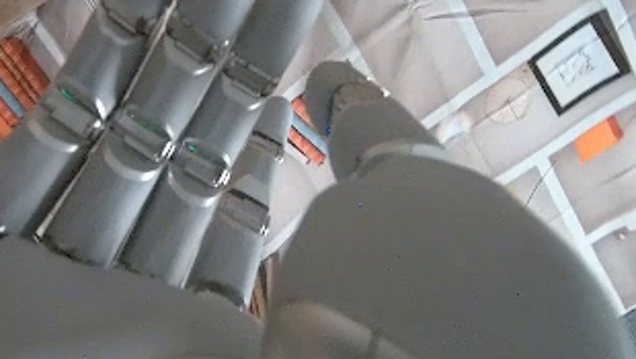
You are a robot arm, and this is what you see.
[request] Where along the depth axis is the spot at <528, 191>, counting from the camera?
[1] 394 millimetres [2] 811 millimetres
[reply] [2]
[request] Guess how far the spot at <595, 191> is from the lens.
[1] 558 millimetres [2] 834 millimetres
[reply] [2]
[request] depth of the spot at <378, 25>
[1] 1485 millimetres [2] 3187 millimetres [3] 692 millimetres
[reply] [3]
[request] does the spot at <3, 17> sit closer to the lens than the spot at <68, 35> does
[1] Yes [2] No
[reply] [1]
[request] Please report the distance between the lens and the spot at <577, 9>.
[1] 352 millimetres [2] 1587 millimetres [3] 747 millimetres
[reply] [3]
